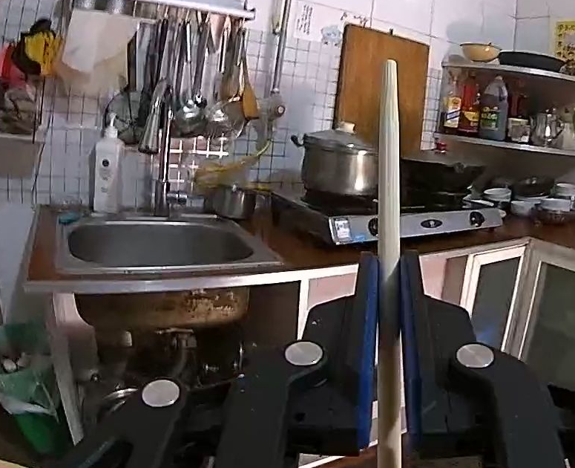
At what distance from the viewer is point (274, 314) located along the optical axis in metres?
1.15

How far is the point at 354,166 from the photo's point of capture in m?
1.26

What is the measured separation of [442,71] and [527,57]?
0.39m

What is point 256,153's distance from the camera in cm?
149.7

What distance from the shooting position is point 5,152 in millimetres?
1177

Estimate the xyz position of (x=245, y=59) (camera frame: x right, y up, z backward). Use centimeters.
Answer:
(-15.1, 56.2, -142.8)

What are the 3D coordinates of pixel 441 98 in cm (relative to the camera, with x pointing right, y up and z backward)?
(66.9, 58.9, -186.3)

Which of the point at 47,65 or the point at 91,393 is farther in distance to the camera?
the point at 91,393

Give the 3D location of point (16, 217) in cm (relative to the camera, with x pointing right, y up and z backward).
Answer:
(-84.7, 1.1, -124.4)

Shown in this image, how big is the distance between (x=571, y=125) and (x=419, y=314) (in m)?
2.04

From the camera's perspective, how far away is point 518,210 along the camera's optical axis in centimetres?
179.1

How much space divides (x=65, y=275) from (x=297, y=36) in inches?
44.06

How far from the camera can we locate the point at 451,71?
6.034 ft

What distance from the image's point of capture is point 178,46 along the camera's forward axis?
1.26 meters

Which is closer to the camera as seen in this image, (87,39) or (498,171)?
(87,39)

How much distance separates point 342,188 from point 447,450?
48.26 inches

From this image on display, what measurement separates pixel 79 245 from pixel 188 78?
23.61 inches

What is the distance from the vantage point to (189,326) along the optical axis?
104.8 cm

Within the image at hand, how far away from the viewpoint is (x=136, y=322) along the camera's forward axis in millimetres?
990

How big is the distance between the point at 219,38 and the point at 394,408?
1.42 meters

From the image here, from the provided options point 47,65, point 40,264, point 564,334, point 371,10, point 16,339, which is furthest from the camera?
point 371,10

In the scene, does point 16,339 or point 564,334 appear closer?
point 16,339

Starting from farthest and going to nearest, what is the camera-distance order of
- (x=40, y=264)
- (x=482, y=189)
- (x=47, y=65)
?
(x=482, y=189)
(x=47, y=65)
(x=40, y=264)
